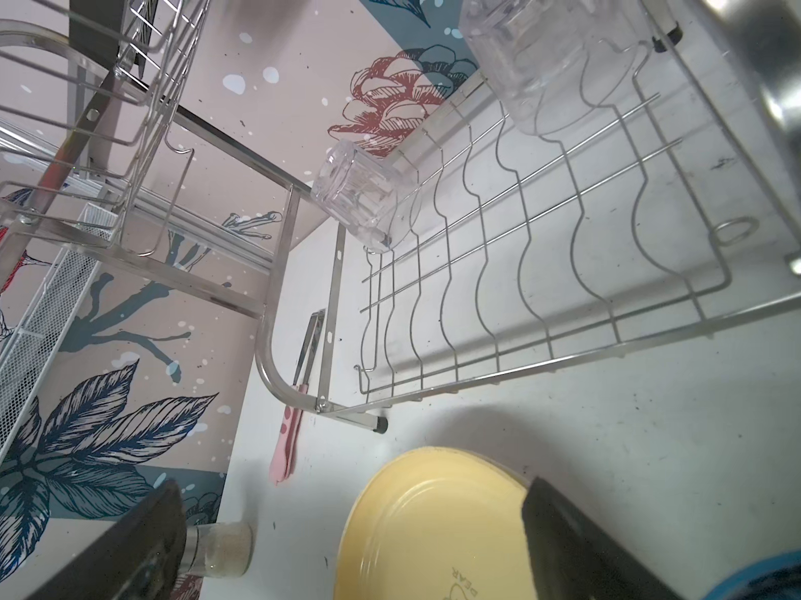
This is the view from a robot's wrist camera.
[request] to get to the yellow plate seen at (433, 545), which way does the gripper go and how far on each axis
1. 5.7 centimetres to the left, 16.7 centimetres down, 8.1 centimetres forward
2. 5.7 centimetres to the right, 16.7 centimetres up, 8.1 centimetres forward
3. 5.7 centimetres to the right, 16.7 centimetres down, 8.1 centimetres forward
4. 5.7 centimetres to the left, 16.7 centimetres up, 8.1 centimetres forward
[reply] 3. 5.7 centimetres to the right, 16.7 centimetres down, 8.1 centimetres forward
